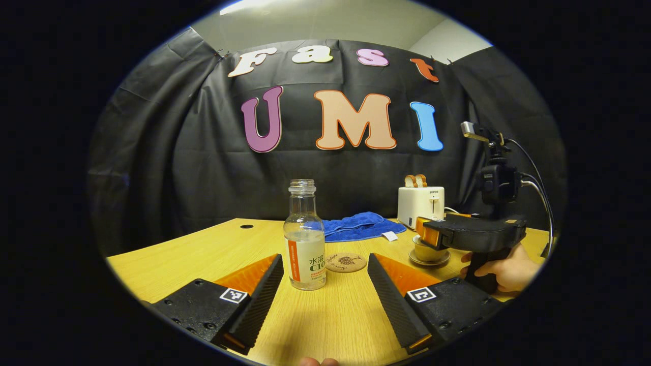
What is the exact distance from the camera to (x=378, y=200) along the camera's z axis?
638 millimetres

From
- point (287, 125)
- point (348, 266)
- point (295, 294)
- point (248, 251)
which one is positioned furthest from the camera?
point (287, 125)

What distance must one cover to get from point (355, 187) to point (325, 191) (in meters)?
0.121

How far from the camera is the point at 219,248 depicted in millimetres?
333

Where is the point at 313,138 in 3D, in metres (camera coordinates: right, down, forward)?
(-0.046, -0.209, 0.601)

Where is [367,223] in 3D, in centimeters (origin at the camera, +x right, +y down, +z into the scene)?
(14.6, 14.8, 53.5)

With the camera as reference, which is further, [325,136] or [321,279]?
[325,136]

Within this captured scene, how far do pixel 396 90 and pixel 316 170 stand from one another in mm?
590

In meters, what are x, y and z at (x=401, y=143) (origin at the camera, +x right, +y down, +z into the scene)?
(0.321, -0.204, 0.611)

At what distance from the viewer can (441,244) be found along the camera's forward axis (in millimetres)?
168

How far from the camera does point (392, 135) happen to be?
1.993 feet

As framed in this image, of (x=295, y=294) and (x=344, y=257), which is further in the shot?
(x=344, y=257)

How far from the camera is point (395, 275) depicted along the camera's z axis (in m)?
0.098

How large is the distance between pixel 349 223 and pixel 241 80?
0.925 metres

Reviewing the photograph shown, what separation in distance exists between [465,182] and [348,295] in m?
0.851

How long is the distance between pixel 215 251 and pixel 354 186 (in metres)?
0.538

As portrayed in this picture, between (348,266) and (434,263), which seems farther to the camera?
(348,266)

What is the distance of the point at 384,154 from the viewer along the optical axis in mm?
615

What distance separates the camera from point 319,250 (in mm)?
204

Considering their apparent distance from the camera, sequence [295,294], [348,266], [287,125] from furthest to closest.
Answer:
[287,125] > [348,266] > [295,294]

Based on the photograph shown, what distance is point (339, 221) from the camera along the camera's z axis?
0.591m

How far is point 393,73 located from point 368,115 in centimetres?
37.3

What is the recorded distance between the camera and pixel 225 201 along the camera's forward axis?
2.051 feet
